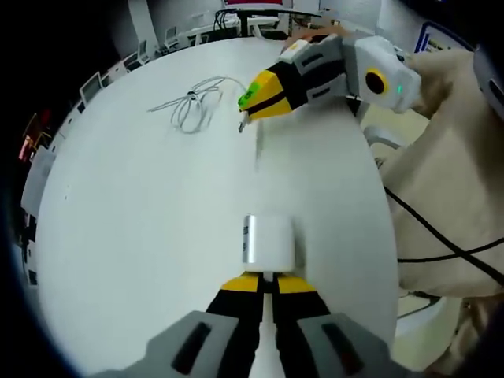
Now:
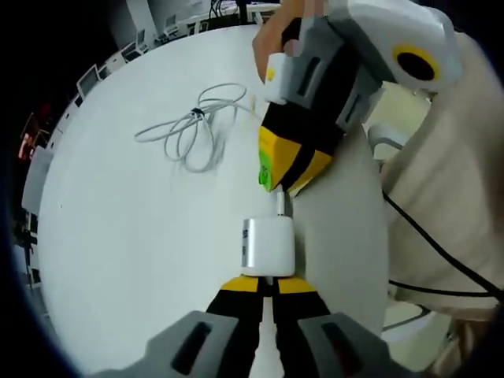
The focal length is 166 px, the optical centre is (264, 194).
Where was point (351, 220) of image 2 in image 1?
[353, 192]
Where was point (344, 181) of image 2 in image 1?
[343, 160]
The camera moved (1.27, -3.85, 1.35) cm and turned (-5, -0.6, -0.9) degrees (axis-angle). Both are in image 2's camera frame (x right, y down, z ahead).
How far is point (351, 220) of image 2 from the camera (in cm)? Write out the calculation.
In image 1: (353, 192)
Lens distortion: too large to triangulate
Estimated depth ≈ 14.0 cm
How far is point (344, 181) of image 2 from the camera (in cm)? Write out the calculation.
In image 1: (343, 160)
Lens distortion: too large to triangulate
Estimated depth ≈ 15.3 cm
